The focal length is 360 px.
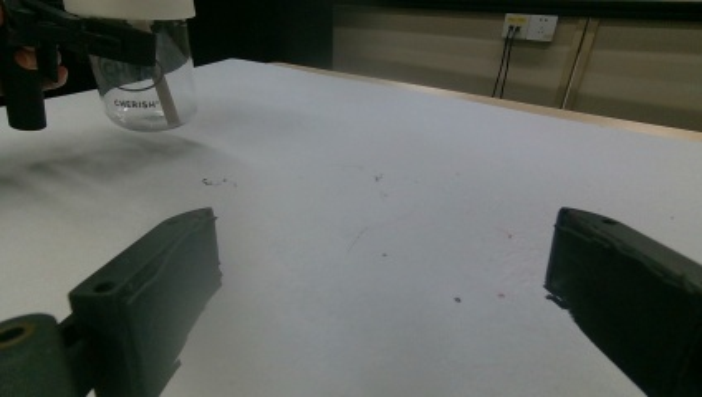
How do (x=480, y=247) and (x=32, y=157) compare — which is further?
(x=32, y=157)

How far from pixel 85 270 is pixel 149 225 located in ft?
0.14

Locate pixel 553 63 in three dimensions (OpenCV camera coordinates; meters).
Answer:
(0.735, -0.489, 1.283)

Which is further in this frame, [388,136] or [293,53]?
[293,53]

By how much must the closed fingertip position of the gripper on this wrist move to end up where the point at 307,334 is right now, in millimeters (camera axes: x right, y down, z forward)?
(-28, 52, 46)

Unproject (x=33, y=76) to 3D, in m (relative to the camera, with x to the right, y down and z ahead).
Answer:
(-0.238, -0.092, 0.269)

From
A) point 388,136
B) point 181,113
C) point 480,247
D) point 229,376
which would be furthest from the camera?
point 388,136

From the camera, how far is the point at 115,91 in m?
0.28

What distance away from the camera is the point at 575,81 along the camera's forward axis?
127.4 cm

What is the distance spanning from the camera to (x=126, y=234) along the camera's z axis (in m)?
0.22

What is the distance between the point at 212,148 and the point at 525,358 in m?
0.29

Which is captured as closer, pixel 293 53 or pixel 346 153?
pixel 346 153

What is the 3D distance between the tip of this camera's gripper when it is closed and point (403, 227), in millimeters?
114

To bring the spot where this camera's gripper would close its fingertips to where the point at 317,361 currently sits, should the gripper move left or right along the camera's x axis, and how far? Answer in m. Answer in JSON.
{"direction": "left", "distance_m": 0.022}

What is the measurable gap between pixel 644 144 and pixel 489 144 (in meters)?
0.14

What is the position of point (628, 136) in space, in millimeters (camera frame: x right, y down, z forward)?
(271, -61, 346)

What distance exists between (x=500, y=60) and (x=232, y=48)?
3.220ft

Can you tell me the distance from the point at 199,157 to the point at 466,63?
4.526ft

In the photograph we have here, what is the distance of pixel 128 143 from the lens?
33.6cm

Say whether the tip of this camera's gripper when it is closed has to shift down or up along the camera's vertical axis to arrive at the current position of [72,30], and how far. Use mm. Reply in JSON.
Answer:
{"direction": "up", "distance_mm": 113}

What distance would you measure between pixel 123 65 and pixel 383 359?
26.9cm

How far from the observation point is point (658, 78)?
1.15 meters

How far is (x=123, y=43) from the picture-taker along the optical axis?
23.5cm

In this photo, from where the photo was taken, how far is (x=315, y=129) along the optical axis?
1.187 feet

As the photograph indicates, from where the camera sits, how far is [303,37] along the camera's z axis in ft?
4.21

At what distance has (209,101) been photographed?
44.2 cm

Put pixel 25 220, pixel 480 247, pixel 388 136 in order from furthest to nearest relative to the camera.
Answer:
pixel 388 136 > pixel 25 220 > pixel 480 247
